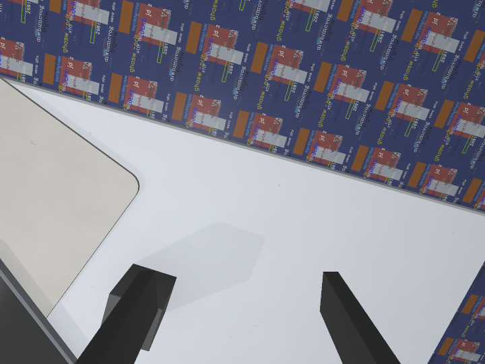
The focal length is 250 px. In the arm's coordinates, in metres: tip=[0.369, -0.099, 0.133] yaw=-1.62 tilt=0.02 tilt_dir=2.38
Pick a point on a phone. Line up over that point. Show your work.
Phone: pixel (26, 328)
Where the gripper would land: (241, 209)
Offset right in the image ≈ -0.197 m
Offset up in the image ≈ -0.114 m
Image right, in the arm's axes = (cos(yaw), sin(yaw)) = (cos(-1.62), sin(-1.62)) = (-0.049, -0.999)
Image up, in the arm's axes = (-sin(yaw), cos(yaw)) = (0.999, -0.049)
Move = offset right × image right + offset up × image up = -0.197 × (-0.049, -0.999) + (-0.114) × (0.999, -0.049) = (-0.104, 0.202) m
Goal = tip + move = (0.369, -0.099) + (-0.104, 0.202) = (0.265, 0.103) m
Distance to move = √((-0.104)² + 0.202²) = 0.227 m
Lined up before the move (within 0.02 m)? 0.227 ≥ 0.02, so no
